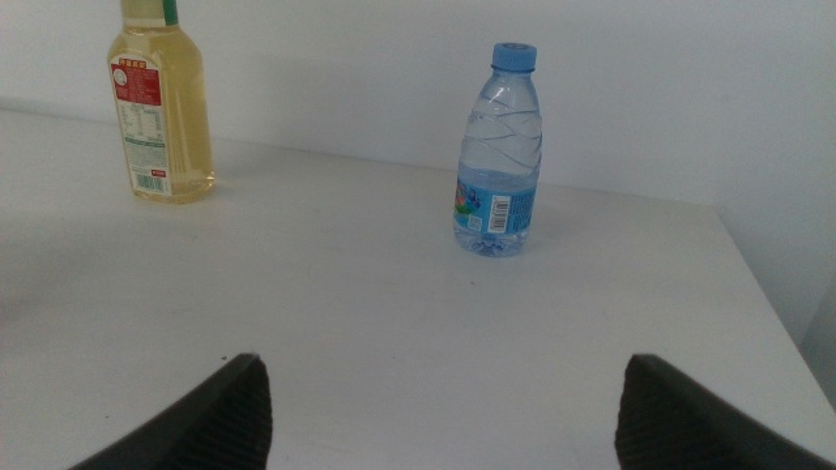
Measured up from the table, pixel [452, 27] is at 15.2 cm.
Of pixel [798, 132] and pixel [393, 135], pixel [798, 132] is higher.
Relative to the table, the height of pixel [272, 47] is 11.1 cm.
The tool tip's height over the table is 16.7 cm.
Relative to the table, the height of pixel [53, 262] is 0.0 cm.
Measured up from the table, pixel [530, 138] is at 10.5 cm.
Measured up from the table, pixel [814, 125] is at 10.2 cm.
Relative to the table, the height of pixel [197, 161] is 3.8 cm.
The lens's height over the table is 25.1 cm.
